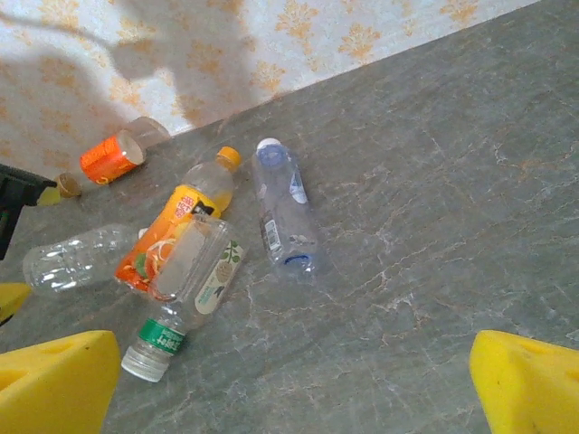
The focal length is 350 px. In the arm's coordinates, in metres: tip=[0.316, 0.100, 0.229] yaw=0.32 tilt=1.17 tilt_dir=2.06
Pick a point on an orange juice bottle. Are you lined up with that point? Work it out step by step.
Orange juice bottle: at (176, 237)
Where the gripper would land if lowered vertically: below the picture
Error right in the picture ~ -0.201 m
Error up in the picture ~ 0.191 m
Picture right, in the arm's axes = (cos(yaw), sin(yaw)) = (cos(0.32), sin(0.32)) = (0.949, 0.315)
Picture up, in the arm's axes = (-sin(yaw), cos(yaw)) = (-0.315, 0.949)
Move = error right * picture right + error up * picture up = -0.201 * (0.949, 0.315) + 0.191 * (-0.315, 0.949) = (-0.251, 0.118) m
Goal = tip + move = (0.316, 0.100) + (-0.251, 0.118) = (0.065, 0.218) m
Distance to move = sqrt((-0.251)**2 + 0.118**2) = 0.277 m
Lined up (within 0.02 m)? 0.277 >= 0.02, so no
